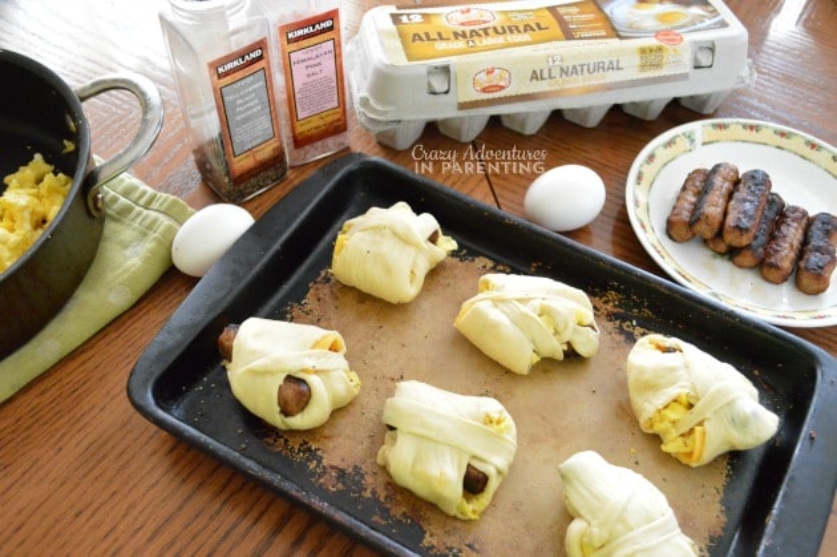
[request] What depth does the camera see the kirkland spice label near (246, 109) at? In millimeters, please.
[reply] 650 mm
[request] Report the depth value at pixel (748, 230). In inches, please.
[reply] 25.9 in
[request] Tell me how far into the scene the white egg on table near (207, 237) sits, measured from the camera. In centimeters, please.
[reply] 63.6 cm
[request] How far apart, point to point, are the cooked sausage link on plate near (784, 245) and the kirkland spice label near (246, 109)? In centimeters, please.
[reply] 36.3 cm
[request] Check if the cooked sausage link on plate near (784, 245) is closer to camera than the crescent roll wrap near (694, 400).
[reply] no
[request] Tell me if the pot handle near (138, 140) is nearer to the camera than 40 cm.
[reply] no
